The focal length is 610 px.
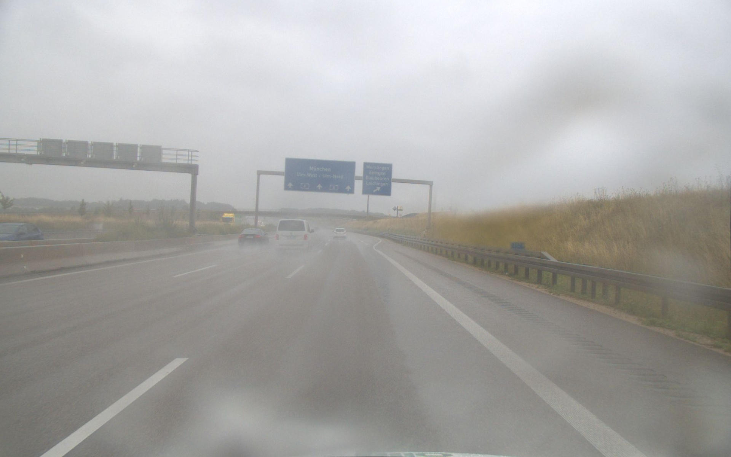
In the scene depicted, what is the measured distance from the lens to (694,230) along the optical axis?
62.1 feet

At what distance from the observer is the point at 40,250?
2037cm

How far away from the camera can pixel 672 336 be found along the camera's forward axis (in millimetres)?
9119

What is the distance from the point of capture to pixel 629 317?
11187 millimetres

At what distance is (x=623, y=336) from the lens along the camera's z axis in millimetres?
8913

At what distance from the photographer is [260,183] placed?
79.0m

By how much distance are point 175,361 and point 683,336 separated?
7199 millimetres

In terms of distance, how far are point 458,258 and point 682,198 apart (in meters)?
11.1

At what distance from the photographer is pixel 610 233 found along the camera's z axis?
24.2 m

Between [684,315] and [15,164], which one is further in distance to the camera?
[15,164]

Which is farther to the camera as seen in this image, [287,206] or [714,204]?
[287,206]

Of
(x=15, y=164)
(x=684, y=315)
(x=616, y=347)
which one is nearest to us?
(x=616, y=347)

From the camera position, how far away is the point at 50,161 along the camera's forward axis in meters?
44.1

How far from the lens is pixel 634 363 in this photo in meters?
7.17

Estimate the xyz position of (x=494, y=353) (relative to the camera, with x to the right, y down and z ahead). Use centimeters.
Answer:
(153, 153, 766)

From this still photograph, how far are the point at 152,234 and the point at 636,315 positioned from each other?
27.9 metres

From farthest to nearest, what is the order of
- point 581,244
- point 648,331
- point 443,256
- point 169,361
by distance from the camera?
point 443,256, point 581,244, point 648,331, point 169,361

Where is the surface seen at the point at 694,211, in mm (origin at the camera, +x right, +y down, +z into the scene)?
(10916, -424, 20801)

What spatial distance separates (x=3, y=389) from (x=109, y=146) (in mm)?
42356

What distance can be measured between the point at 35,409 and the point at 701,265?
1524 centimetres

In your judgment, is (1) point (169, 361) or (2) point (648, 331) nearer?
(1) point (169, 361)

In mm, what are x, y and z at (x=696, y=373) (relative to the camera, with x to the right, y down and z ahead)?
(3579, 1561, 6779)

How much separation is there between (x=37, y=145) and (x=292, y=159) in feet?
127
